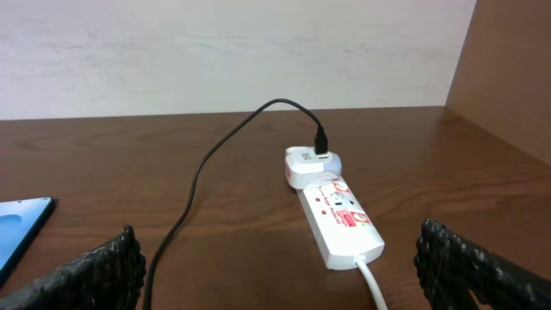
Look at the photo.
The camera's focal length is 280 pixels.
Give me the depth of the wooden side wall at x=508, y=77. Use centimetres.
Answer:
53.3
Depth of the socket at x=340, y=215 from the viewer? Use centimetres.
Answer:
31.6
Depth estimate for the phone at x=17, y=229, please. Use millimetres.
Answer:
304
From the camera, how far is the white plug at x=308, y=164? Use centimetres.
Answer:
34.7
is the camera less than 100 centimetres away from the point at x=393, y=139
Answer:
yep
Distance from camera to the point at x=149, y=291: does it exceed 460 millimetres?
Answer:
nope
